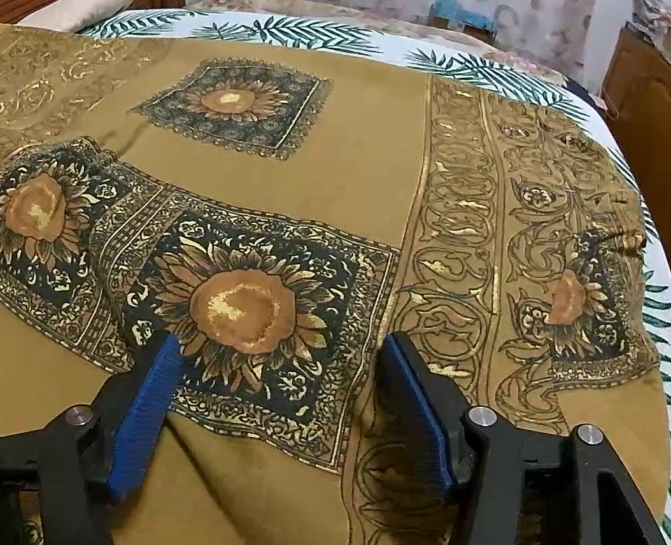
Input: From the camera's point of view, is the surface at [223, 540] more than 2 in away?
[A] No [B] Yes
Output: [B] Yes
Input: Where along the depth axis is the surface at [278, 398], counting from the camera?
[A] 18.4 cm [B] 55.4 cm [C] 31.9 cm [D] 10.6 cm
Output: [D] 10.6 cm
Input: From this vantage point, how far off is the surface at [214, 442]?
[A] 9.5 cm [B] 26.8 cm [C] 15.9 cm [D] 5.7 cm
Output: [A] 9.5 cm
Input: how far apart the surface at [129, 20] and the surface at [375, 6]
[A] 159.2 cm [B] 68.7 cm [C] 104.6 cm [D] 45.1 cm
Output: [A] 159.2 cm
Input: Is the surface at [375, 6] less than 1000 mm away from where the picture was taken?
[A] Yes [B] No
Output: [B] No
